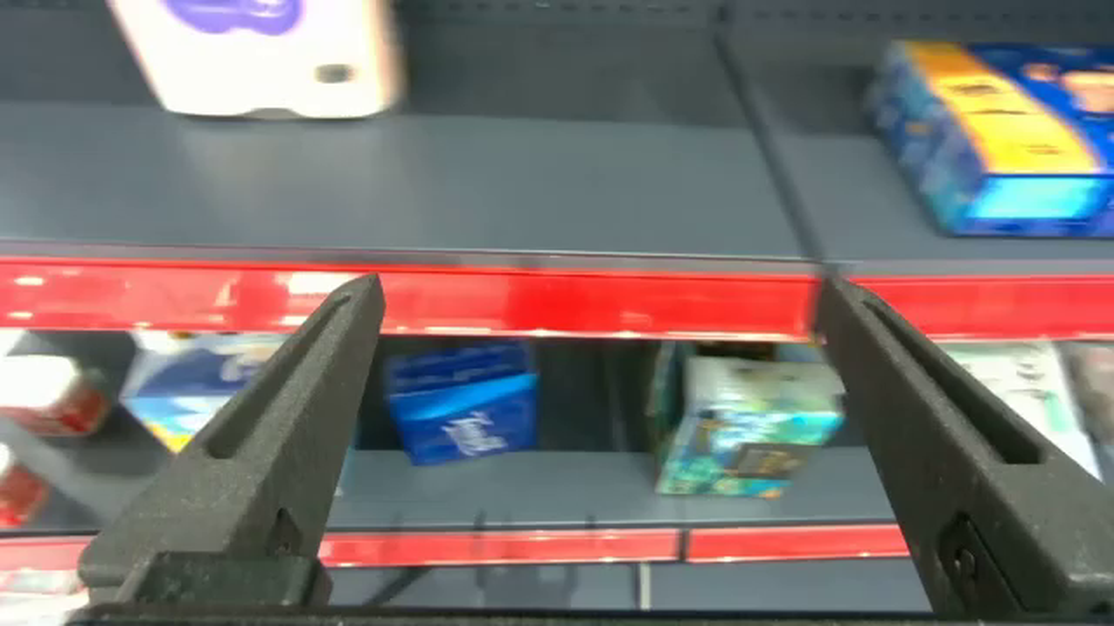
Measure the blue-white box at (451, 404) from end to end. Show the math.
True size: about 14.7 cm
Edges: (392, 414), (535, 391)
Size in the image = sqrt((535 - 392)^2 + (414 - 391)^2) = 145 px
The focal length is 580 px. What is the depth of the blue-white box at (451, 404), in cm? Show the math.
Depth = focal length * true size / size in the image = 580 * 14.7 / 145 = 58.8 cm
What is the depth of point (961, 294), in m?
0.332
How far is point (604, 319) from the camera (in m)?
0.323
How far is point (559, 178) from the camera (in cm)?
36.2
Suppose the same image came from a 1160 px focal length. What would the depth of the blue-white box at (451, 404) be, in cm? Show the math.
Depth = focal length * true size / size in the image = 1160 * 14.7 / 145 = 117.6 cm
